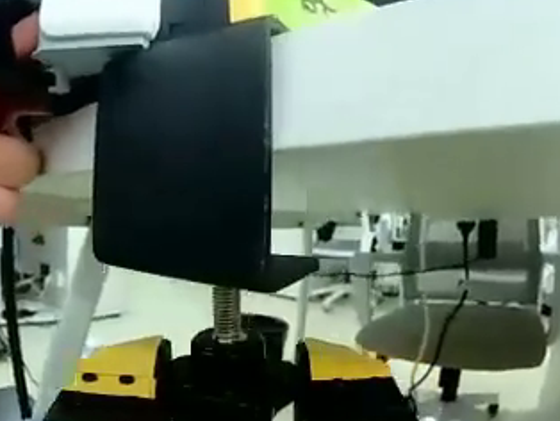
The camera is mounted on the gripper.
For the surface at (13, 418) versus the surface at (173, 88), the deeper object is the surface at (13, 418).
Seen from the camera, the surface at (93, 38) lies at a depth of 76 millimeters.
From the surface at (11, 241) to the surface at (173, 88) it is 978 millimeters.
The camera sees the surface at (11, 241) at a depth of 788 millimeters.
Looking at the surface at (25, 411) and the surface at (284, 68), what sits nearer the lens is the surface at (284, 68).
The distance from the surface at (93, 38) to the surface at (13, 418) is 1178 millimeters.
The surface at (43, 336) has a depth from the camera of 1623 millimeters.
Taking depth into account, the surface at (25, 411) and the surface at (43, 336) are 1017 millimeters apart.
